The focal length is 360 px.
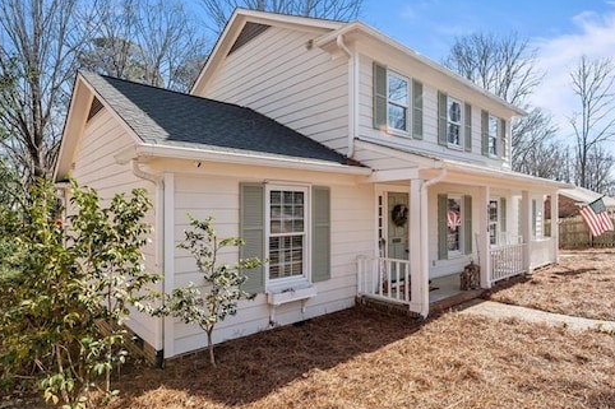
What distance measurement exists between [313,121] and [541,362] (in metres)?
5.67

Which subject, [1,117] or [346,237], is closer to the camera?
[346,237]

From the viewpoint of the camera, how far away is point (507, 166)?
12.5 metres

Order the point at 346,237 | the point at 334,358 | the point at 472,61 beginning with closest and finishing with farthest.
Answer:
the point at 334,358
the point at 346,237
the point at 472,61

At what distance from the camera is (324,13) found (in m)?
15.6

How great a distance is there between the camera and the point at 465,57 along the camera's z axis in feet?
76.4

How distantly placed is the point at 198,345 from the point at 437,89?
7.94m

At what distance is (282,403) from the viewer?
3562mm

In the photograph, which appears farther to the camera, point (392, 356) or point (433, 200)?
point (433, 200)

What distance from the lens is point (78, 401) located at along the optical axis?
2974 millimetres

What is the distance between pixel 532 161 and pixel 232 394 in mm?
31043

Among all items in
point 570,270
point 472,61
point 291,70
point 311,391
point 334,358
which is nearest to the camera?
point 311,391

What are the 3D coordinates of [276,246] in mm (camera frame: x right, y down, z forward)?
(-500, 672, 5788)

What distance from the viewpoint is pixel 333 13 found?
51.5 feet

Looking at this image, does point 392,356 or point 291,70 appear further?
point 291,70

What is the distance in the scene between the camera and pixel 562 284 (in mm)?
8700

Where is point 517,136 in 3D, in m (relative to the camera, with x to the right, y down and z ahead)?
(14.20, -4.58, 24.48)

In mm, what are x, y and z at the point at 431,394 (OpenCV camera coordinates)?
(1264, 1931, 3673)

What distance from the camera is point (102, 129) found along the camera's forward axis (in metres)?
6.99

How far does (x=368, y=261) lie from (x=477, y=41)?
21826 mm

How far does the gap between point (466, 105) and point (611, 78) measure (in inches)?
925

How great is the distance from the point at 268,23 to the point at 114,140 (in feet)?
14.6

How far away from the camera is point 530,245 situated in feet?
32.0
